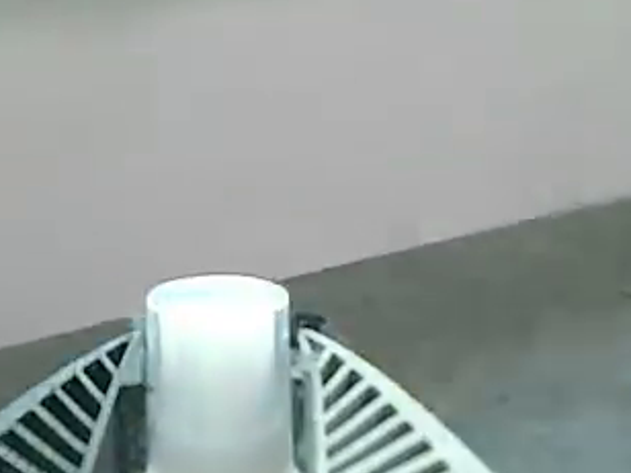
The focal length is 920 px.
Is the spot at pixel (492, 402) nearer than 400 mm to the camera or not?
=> no
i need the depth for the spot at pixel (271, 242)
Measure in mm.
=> 598 mm
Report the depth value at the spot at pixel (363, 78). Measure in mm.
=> 556 mm
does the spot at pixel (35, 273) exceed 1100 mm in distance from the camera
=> no
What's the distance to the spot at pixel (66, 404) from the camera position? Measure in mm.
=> 113 mm
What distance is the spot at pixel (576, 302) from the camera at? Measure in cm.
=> 62.2 cm
